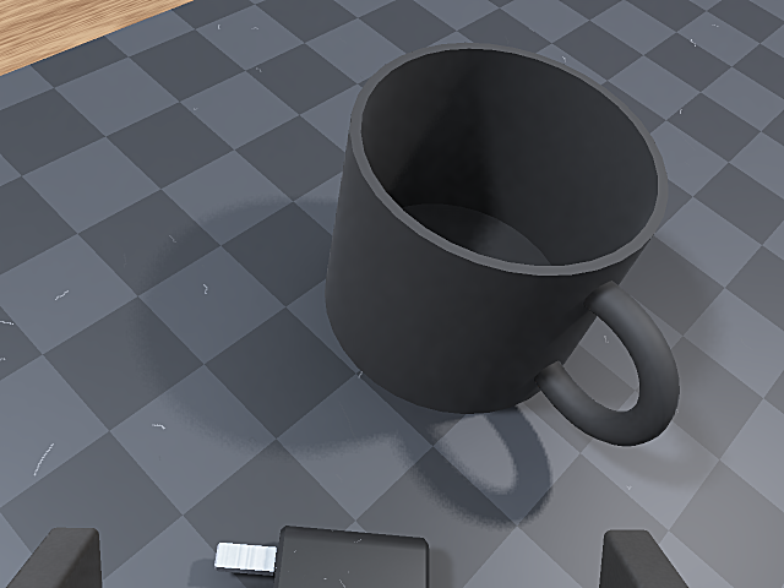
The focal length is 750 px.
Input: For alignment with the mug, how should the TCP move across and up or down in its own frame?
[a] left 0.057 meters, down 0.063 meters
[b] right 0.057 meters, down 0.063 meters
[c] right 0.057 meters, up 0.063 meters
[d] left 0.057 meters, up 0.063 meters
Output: [c] right 0.057 meters, up 0.063 meters
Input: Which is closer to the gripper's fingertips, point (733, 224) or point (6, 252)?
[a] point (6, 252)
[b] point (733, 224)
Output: [a] point (6, 252)
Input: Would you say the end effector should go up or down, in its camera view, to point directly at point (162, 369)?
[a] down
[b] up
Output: [b] up
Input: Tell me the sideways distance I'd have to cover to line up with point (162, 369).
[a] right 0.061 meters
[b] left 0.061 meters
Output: [b] left 0.061 meters
